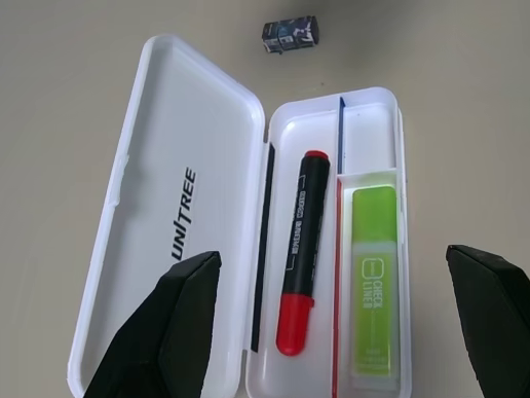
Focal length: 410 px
Operator: Starting from the middle of the photo, should the arm slide left or right to avoid the lid?
Robot: Left
Operator: For a grab at the centre of this view, which way would the grab be too far relative to the lid, right or left?
Robot: Left
